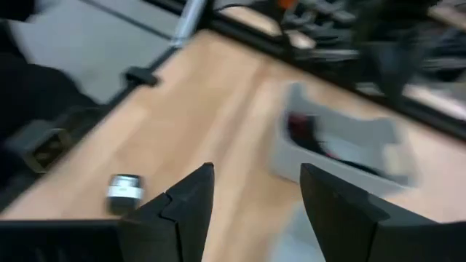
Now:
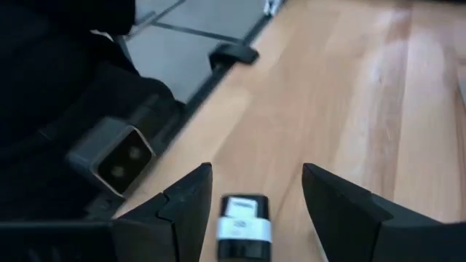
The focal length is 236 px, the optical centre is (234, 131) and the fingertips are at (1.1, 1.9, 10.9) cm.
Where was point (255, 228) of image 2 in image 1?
[131, 192]
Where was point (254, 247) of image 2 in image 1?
[128, 200]
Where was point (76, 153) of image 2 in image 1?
[12, 143]
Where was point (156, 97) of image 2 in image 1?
[77, 106]
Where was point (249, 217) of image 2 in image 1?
[129, 186]
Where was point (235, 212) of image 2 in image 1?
[121, 183]
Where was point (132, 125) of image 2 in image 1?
[58, 128]
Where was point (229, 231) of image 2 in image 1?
[116, 193]
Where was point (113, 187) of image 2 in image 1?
[35, 166]
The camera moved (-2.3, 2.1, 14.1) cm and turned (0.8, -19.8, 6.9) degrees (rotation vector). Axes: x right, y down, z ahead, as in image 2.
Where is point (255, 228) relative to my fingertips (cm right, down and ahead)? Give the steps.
Match in image 1: (131, 192)
Lens distortion: small
With the camera's turn undone = (131, 192) rotated by (-0.8, 19.8, -6.9) degrees = (225, 197)
Shift in y = 197 - 228 = -31 px
Pixels from centre = 197 - 131 = 66 px
Depth = (focal length × move down - pixels from centre × move ahead) / shift = (236 × 2.1 - 66 × 14.1) / (-31) = (495.6 - 930.6) / (-31) = -435 / (-31) = 14.0 cm
Right of the camera = (x - centre x) × depth / focal length = (255 - 234) × 14.0 / 236 = 1.2 cm
Down from the camera = (y - centre y) × depth / focal length = (228 - 131) × 14.0 / 236 = 5.8 cm
Offset = (right, down, depth) - fingertips = (1.2, 5.8, 14.0) - (1.1, 1.9, 10.9) = (0.1, 3.9, 3.1) cm
Between the fingers? no
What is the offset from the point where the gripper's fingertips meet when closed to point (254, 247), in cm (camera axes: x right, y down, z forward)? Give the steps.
Match in image 1: (128, 200)
Lens distortion: small
With the camera's turn undone = (128, 200) rotated by (-0.8, 19.8, -6.9) degrees = (224, 205)
Shift in y = 205 - 247 = -42 px
Pixels from centre = 205 - 131 = 74 px
Depth = (focal length × move down - pixels from centre × move ahead) / shift = (236 × 2.1 - 74 × 14.1) / (-42) = (495.6 - 1043.4) / (-42) = -547.8 / (-42) = 13.0 cm
Right of the camera = (x - centre x) × depth / focal length = (254 - 234) × 13.0 / 236 = 1.1 cm
Down from the camera = (y - centre y) × depth / focal length = (247 - 131) × 13.0 / 236 = 6.4 cm
Offset = (right, down, depth) - fingertips = (1.1, 6.4, 13.0) - (1.1, 1.9, 10.9) = (0.0, 4.5, 2.1) cm
Between the fingers? no
